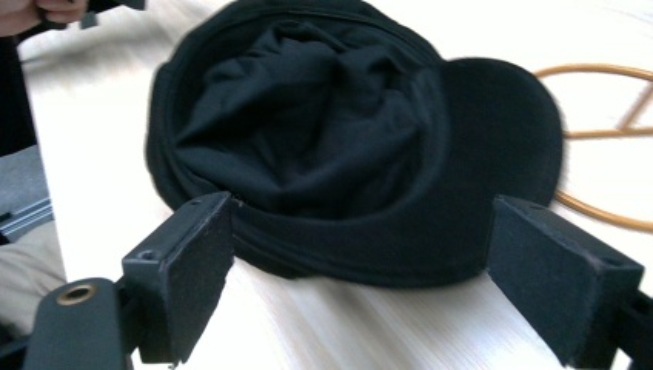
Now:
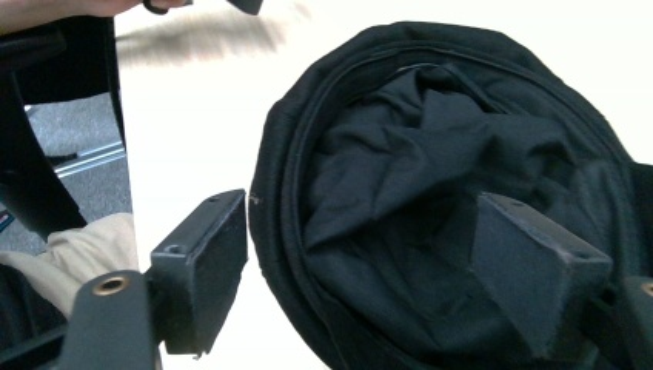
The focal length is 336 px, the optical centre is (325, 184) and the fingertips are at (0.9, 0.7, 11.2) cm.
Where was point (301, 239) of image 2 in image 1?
[173, 140]
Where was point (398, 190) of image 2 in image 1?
[244, 91]
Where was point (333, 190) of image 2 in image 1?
[199, 106]
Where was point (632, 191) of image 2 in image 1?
[442, 82]
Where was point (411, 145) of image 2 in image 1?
[255, 63]
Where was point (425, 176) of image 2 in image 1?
[265, 80]
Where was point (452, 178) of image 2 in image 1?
[293, 83]
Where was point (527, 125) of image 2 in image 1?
[365, 52]
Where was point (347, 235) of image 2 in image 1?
[206, 130]
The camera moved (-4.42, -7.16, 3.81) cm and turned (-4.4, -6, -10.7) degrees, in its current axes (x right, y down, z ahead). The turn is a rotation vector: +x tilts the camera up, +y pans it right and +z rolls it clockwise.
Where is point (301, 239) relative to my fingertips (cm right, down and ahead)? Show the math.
Match in image 1: (173, 140)
Lens distortion: small
Without the rotation = (173, 140) rotated by (4.4, 6, 10.7) degrees = (224, 92)
Shift in y = 92 − 239 = -147 px
Pixels from centre = 92 − 184 = -92 px
Depth = (focal length × move down − pixels from centre × move ahead) ÷ shift = (336 × (-7.16) − (-92) × 3.81) ÷ (-147) = (-2405.76 − (-350.52)) ÷ (-147) = -2055.24 ÷ (-147) = 14.0 cm
Right of the camera = (x − centre x) × depth ÷ focal length = (301 − 325) × 14.0 ÷ 336 = -1.0 cm
Down from the camera = (y − centre y) × depth ÷ focal length = (239 − 184) × 14.0 ÷ 336 = 2.3 cm
Offset = (right, down, depth) − fingertips = (-1.0, 2.3, 14.0) − (0.9, 0.7, 11.2) = (-1.9, 1.6, 2.8) cm
Is that point where the fingertips would close? no
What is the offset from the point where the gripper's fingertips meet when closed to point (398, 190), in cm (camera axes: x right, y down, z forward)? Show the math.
Match in image 1: (244, 91)
Lens distortion: small
Without the rotation = (244, 91) rotated by (4.4, 6, 10.7) degrees = (300, 54)
Shift in y = 54 − 190 = -136 px
Pixels from centre = 54 − 184 = -130 px
Depth = (focal length × move down − pixels from centre × move ahead) ÷ shift = (336 × (-7.16) − (-130) × 3.81) ÷ (-136) = (-2405.76 − (-495.3)) ÷ (-136) = -1910.46 ÷ (-136) = 14.0 cm
Right of the camera = (x − centre x) × depth ÷ focal length = (398 − 325) × 14.0 ÷ 336 = 3.0 cm
Down from the camera = (y − centre y) × depth ÷ focal length = (190 − 184) × 14.0 ÷ 336 = 0.2 cm
Offset = (right, down, depth) − fingertips = (3.0, 0.2, 14.0) − (0.9, 0.7, 11.2) = (2.1, -0.5, 2.8) cm
Is that point where the fingertips would close? no
